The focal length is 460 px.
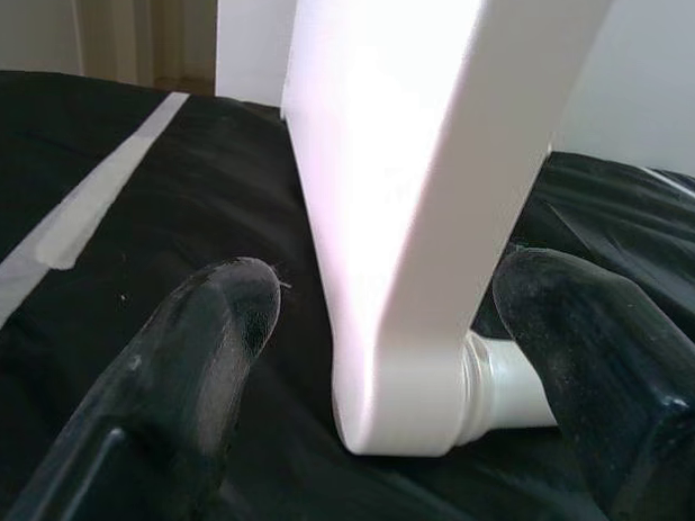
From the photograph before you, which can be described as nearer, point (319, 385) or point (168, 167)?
point (319, 385)

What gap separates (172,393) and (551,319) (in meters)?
0.063

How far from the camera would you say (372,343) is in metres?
0.162

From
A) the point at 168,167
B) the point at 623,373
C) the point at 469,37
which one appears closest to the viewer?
the point at 623,373

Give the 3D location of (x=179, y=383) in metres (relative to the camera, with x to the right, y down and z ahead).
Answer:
(-0.023, 0.016, 0.062)

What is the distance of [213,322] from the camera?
0.071 meters

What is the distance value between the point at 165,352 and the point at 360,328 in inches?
4.50

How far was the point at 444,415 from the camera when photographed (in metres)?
0.163

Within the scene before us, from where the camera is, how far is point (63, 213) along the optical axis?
262 mm

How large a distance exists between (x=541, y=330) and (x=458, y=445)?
105 millimetres

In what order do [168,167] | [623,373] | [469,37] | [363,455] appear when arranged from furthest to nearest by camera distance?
[168,167] → [363,455] → [469,37] → [623,373]

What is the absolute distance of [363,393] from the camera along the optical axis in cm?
16.1

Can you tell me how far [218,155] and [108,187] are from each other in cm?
10.4

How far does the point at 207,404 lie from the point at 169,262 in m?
0.191

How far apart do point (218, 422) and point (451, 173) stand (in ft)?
0.309

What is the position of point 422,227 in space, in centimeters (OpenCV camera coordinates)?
(2.3, -1.0, 14.0)

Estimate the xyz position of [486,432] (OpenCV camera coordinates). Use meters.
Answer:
(0.054, 0.067, 0.179)

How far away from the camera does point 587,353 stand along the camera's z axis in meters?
0.071

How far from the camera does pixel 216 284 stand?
0.259ft

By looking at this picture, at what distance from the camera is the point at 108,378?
0.202ft

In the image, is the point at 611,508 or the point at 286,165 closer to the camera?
the point at 611,508

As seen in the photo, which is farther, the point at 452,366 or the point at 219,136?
the point at 219,136

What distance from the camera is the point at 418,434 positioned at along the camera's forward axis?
6.39 inches
